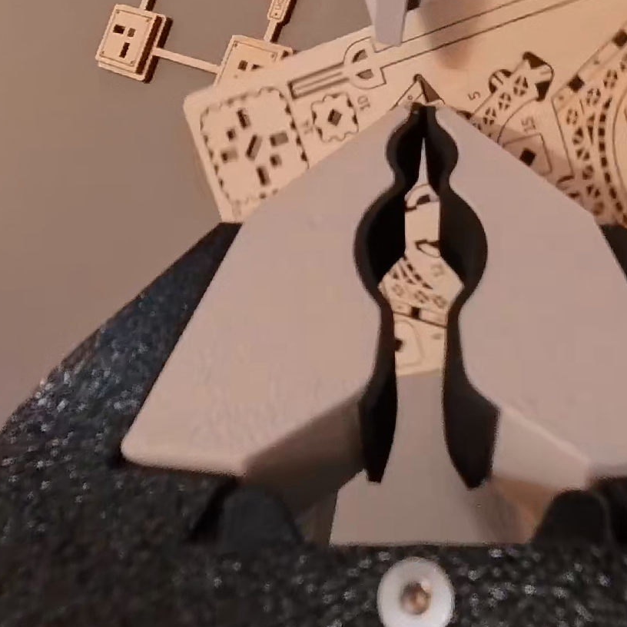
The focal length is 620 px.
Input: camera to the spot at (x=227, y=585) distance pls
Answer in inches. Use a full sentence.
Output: The spot at (x=227, y=585) has a depth from the camera of 2.3 inches.
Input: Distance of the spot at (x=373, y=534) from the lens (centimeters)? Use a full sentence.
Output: The estimated depth of the spot at (x=373, y=534) from the camera is 18.4 centimeters.
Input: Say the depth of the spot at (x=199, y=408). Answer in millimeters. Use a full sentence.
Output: In this image, the depth of the spot at (x=199, y=408) is roughly 77 millimeters.
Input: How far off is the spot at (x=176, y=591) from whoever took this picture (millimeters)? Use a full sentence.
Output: Looking through the camera, the spot at (x=176, y=591) is about 60 millimeters away.
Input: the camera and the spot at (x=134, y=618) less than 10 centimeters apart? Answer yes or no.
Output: Yes
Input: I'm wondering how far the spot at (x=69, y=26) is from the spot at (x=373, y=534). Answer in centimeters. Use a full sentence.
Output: The straight-line distance between the spot at (x=373, y=534) and the spot at (x=69, y=26) is 21.8 centimeters.
